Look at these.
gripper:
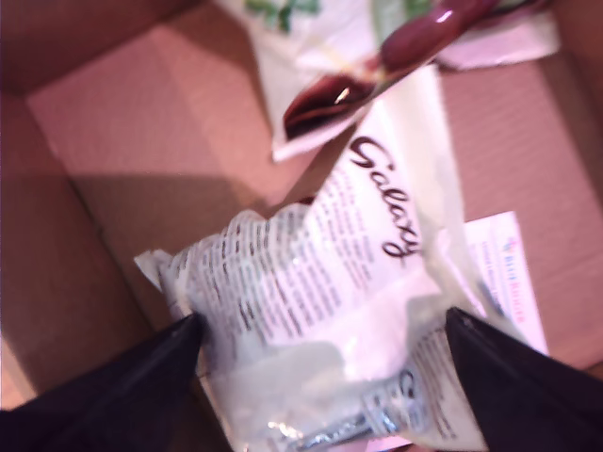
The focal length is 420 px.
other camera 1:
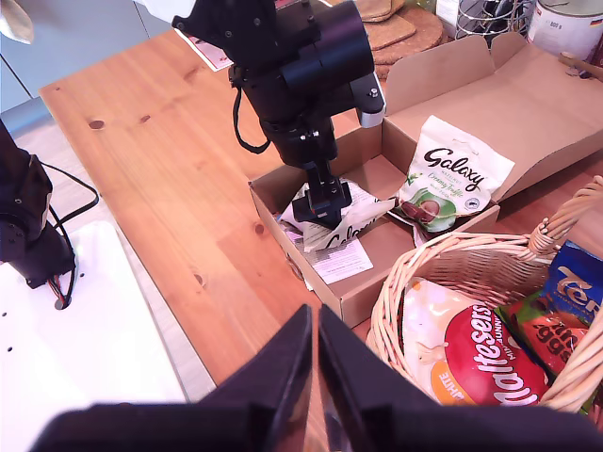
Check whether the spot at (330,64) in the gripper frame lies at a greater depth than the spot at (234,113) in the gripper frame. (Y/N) N
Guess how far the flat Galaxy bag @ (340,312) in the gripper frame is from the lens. 117 millimeters
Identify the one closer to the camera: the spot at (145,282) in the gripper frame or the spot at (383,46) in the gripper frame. the spot at (383,46) in the gripper frame
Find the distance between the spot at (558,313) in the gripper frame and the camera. 166 millimeters
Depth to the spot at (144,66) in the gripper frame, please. 161 millimeters
